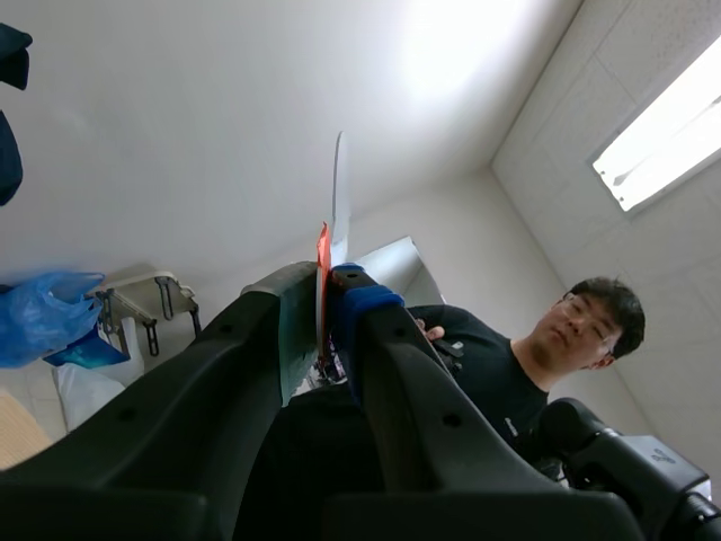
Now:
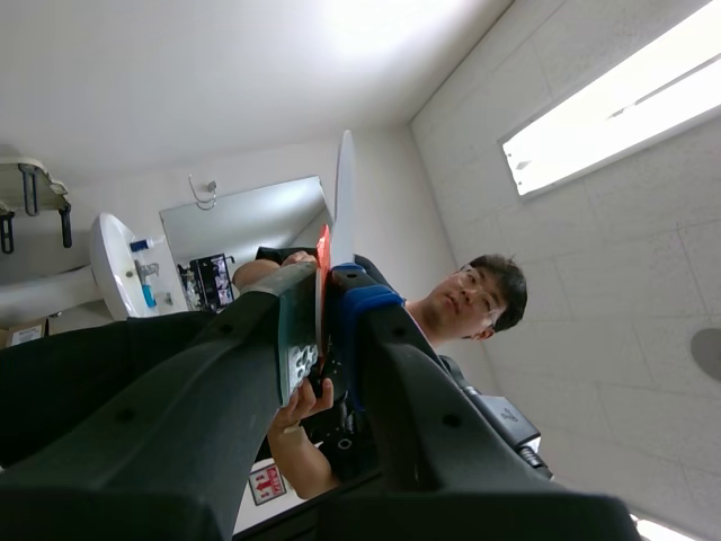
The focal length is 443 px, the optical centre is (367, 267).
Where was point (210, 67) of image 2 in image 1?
[294, 160]
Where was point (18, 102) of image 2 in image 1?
[150, 227]
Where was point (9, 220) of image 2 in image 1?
[153, 327]
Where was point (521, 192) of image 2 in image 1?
[625, 208]
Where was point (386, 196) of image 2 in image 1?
[481, 242]
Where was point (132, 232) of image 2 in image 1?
hidden
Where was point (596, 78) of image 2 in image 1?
[681, 72]
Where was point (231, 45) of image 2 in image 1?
[310, 137]
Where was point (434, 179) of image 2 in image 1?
[527, 215]
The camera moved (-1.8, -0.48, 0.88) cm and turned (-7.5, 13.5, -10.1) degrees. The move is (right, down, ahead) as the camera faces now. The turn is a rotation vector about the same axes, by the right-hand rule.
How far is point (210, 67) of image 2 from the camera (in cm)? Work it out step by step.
Match in image 1: (294, 160)
Lens distortion: small
Corrected for the turn = (294, 160) rotated by (7.5, -13.5, 10.1) degrees = (203, 64)
Shift in x = 203 - 210 = -7 px, too small to triangulate
Depth: about 160.4 cm
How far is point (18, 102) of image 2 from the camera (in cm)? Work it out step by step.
Match in image 1: (150, 227)
Lens distortion: small
Corrected for the turn = (150, 227) rotated by (7.5, -13.5, 10.1) degrees = (11, 100)
Shift in x = 11 - 18 = -7 px, too small to triangulate
Depth: about 146.8 cm
